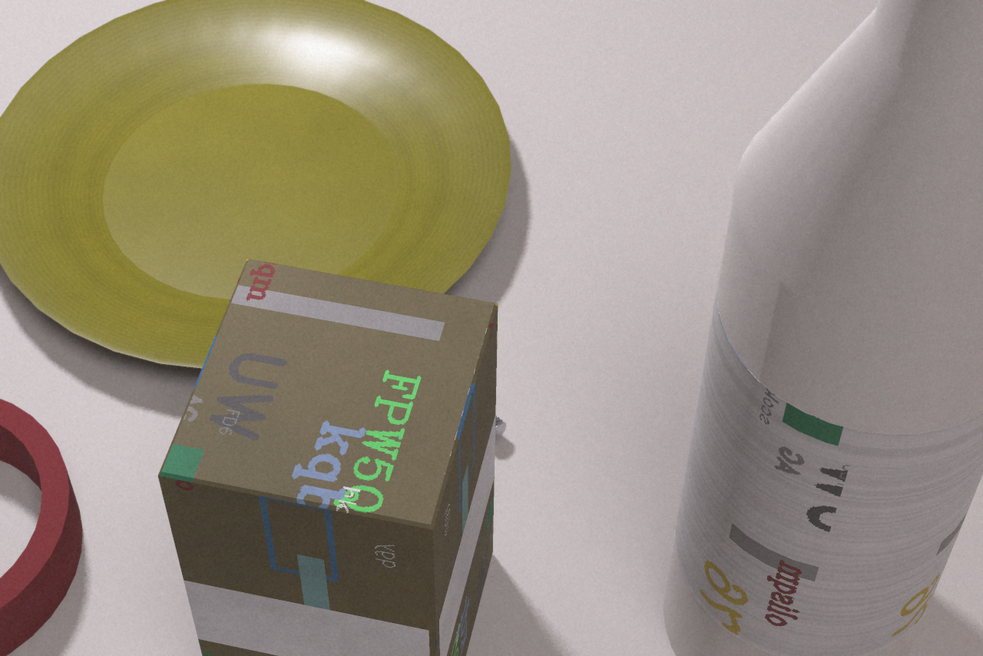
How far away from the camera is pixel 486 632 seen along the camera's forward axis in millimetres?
535

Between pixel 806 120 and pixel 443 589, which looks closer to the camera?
pixel 806 120

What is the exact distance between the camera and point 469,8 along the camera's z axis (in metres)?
0.713

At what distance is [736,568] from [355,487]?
111 millimetres

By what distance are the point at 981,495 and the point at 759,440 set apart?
0.577 feet

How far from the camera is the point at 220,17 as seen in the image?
68.7 centimetres

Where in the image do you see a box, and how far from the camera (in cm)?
(337, 469), 42.2 cm

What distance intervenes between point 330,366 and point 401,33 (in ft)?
0.879

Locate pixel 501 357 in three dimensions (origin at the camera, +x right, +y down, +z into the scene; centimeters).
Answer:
(0.4, 1.0, 60.1)

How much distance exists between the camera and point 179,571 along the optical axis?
1.796 ft

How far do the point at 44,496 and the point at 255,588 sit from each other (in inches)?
4.38

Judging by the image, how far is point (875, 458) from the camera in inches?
16.03

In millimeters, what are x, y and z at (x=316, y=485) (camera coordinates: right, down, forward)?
(-42, 38, 419)

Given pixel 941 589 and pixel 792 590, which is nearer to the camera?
pixel 792 590

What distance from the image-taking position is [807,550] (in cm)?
44.2

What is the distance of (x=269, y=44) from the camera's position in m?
0.683

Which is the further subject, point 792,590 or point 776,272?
point 792,590

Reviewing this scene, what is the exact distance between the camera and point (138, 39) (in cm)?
67.8
